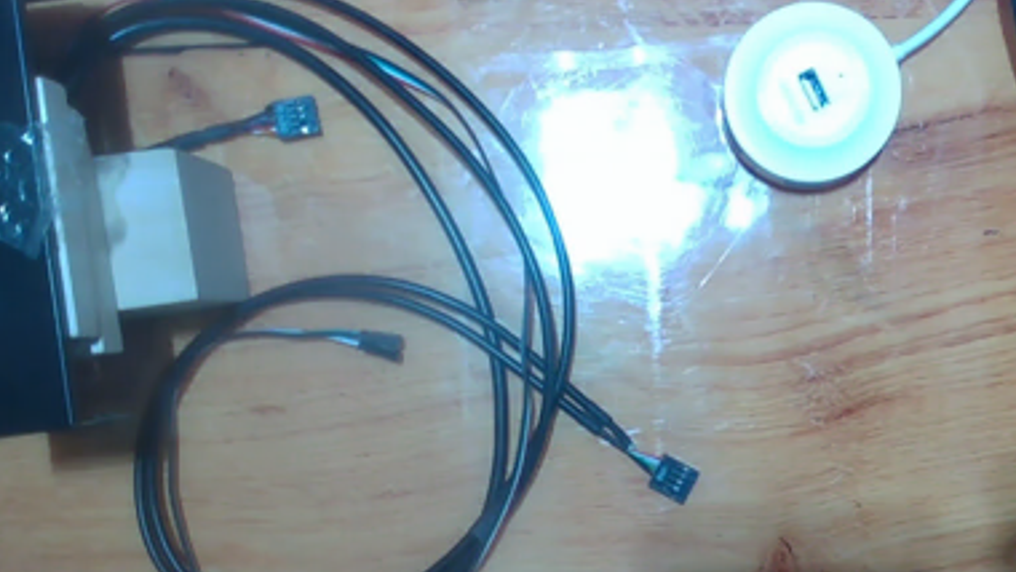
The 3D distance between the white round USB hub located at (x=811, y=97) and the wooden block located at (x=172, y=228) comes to 0.209 m.
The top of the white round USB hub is 0.020 m above the work surface.
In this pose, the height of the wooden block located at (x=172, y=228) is 0.051 m.
